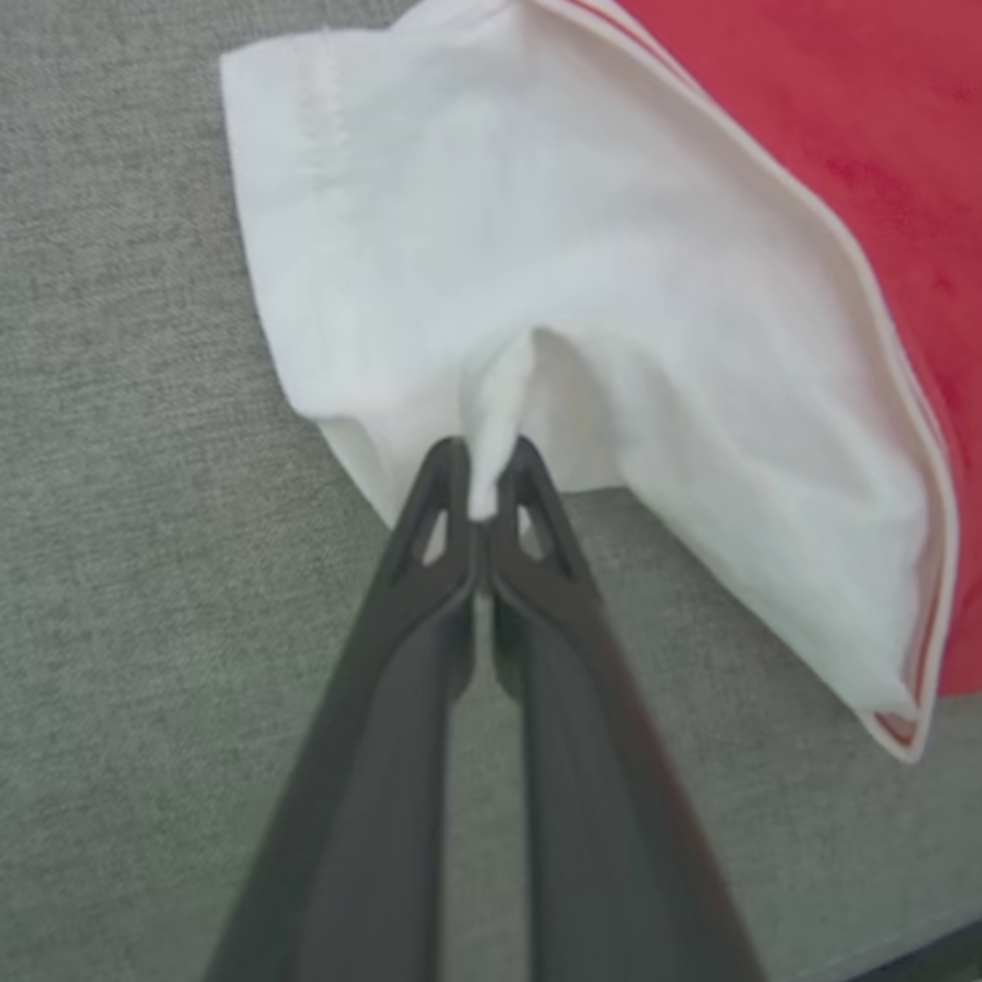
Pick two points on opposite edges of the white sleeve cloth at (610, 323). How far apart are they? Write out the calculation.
Physical size ≈ 12.4 cm
Opposite edges: (232, 164), (919, 453)
Size in the image = √((919 - 232)² + (453 - 164)²) = 745 px
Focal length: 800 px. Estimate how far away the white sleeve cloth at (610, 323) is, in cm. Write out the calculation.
Depth = focal length · physical size / size in the image = 800 · 12.4 / 745 = 13.3 cm
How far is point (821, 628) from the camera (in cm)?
12.8
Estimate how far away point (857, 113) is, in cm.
14.7
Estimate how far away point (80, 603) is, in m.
0.118
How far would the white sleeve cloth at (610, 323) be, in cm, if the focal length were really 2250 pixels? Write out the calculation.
Depth = focal length · physical size / size in the image = 2250 · 12.4 / 745 = 37.4 cm
